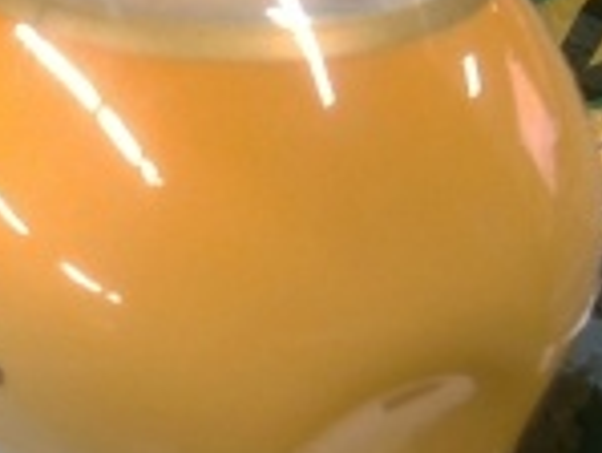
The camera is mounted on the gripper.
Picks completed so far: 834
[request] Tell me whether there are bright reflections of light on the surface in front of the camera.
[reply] Yes, several bright white streaks of light are reflected on it.
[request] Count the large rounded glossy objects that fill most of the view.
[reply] Just one
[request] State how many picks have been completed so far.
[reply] 834 picks
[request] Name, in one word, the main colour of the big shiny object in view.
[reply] Orange
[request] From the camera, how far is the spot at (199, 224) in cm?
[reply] 5.8 cm.
